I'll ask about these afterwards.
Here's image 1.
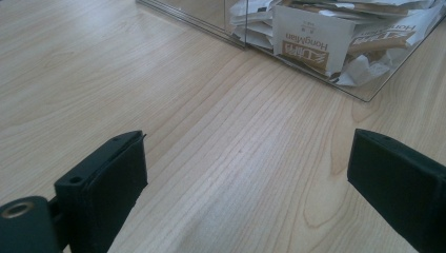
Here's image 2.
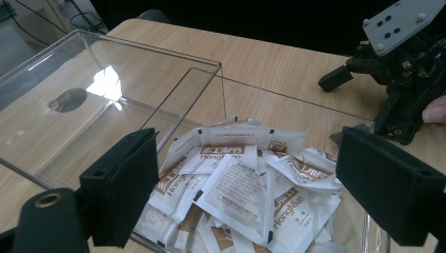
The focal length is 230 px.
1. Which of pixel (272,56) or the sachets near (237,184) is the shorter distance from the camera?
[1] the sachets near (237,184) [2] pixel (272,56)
1
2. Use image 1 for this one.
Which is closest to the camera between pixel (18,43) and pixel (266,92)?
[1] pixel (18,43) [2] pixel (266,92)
2
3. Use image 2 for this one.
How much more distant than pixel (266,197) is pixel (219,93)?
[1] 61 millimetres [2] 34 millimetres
1
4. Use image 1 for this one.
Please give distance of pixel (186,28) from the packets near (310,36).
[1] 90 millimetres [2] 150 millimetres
2
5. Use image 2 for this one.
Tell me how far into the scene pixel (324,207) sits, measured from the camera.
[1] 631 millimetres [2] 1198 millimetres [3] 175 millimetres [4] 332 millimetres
3
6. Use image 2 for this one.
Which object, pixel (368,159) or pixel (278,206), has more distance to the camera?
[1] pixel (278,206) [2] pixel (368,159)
1
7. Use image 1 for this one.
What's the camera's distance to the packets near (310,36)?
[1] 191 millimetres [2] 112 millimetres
1
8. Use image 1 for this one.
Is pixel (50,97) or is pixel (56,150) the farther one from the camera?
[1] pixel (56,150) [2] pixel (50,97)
2
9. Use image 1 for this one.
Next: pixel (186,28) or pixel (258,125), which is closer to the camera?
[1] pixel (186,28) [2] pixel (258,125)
2
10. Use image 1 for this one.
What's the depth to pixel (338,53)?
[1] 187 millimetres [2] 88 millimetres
1
